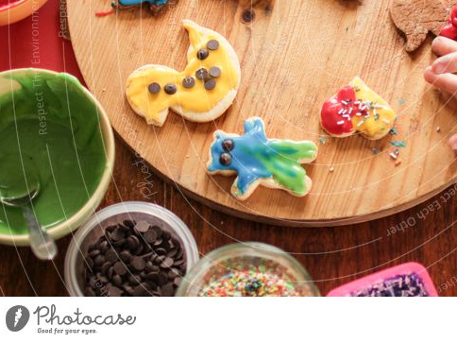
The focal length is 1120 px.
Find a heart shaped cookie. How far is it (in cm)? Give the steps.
Pixel: (357, 112)
Edge pixels: (320, 109), (395, 117)
Span in the image = sqrt((395 - 320)^2 + (117 - 109)^2) = 75 px
Real span: about 5.8 cm
Distance = focal length * real span / span in the image = 1120 * 5.8 / 75 = 86.6 cm
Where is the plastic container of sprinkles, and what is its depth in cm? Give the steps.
Pixel: (247, 273)
Edge pixels: (187, 273), (308, 273)
Span in the image = 308 - 187 = 121 px
Real span: about 8.8 cm
Distance = focal length * real span / span in the image = 1120 * 8.8 / 121 = 81.5 cm
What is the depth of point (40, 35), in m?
0.887
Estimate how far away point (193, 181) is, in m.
0.848
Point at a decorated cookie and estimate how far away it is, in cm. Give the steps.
Pixel: (189, 82)
Edge pixels: (133, 109), (237, 57)
Span in the image = sqrt((237 - 133)^2 + (109 - 57)^2) = 116 px
Real span: about 9.0 cm
Distance = focal length * real span / span in the image = 1120 * 9.0 / 116 = 86.9 cm
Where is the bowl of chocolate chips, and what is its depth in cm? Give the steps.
Pixel: (129, 252)
Edge pixels: (65, 265), (194, 241)
Span in the image = sqrt((194 - 65)^2 + (265 - 241)^2) = 131 px
Real span: about 9.5 cm
Distance = focal length * real span / span in the image = 1120 * 9.5 / 131 = 81.2 cm
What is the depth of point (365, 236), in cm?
86.1
